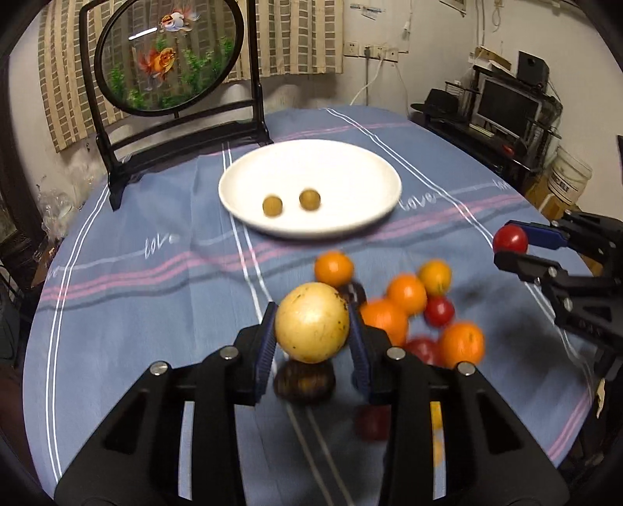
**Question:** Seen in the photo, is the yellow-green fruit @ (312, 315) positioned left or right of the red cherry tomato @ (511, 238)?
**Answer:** Left

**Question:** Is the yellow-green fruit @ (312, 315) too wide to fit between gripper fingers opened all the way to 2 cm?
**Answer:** Yep

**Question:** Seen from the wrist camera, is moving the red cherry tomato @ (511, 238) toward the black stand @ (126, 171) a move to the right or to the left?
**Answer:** Left

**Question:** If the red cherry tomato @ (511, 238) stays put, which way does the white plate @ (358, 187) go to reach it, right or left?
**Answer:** Right

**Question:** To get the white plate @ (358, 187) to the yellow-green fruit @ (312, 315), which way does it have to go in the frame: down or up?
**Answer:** Down

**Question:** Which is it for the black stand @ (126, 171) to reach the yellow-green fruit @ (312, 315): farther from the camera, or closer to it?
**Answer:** Closer

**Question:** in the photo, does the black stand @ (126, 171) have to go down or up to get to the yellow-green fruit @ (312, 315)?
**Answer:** Down

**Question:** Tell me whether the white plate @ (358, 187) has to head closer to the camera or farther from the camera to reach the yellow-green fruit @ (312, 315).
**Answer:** Closer

